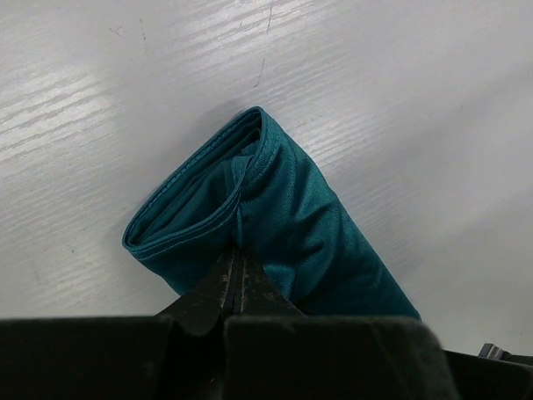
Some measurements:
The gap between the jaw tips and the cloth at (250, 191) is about 2.7 cm.
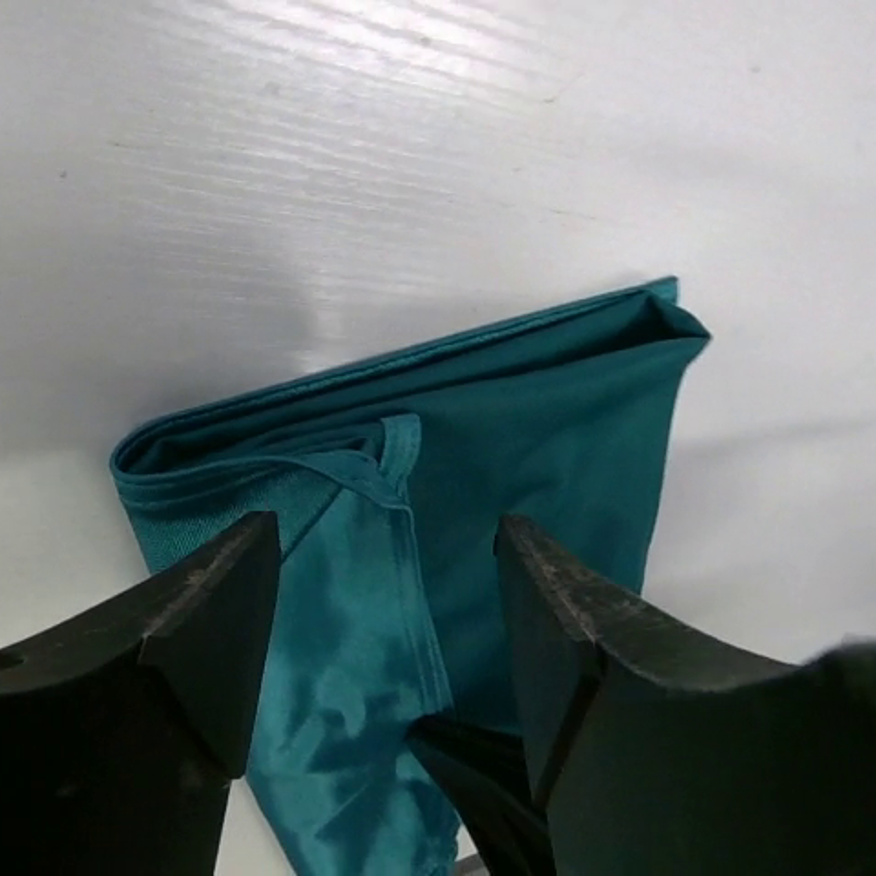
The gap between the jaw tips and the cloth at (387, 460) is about 3.2 cm.
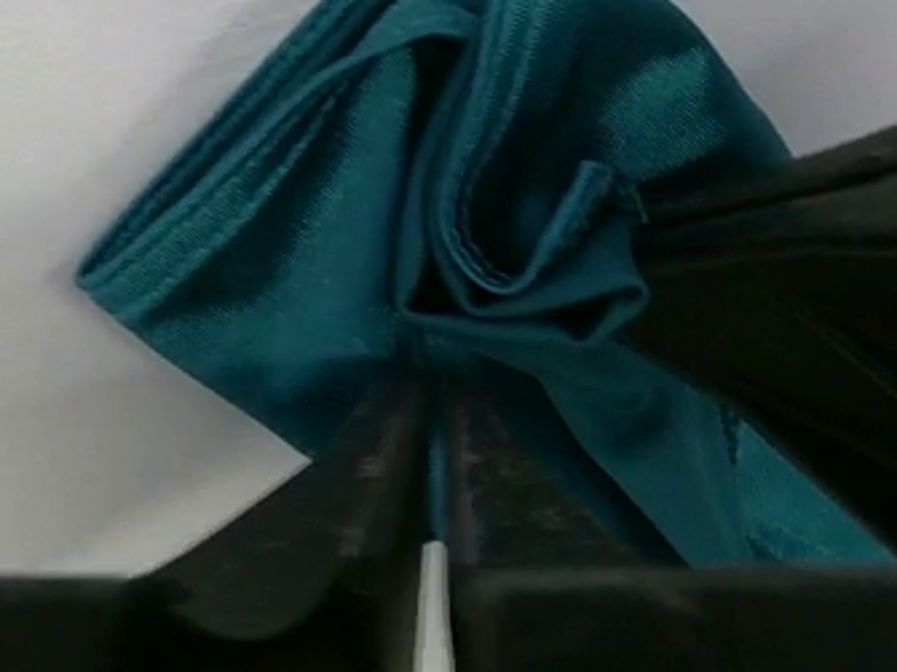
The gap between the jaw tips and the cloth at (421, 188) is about 2.9 cm.
